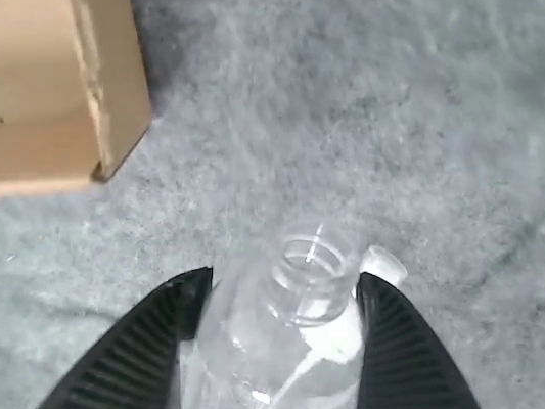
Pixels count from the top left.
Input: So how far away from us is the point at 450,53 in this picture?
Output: approximately 151mm
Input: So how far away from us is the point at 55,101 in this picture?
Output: approximately 157mm
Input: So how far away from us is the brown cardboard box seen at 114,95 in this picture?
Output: approximately 115mm
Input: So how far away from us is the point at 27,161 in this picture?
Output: approximately 120mm
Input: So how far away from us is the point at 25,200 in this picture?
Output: approximately 175mm
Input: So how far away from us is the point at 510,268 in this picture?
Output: approximately 183mm
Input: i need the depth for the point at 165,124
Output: approximately 161mm
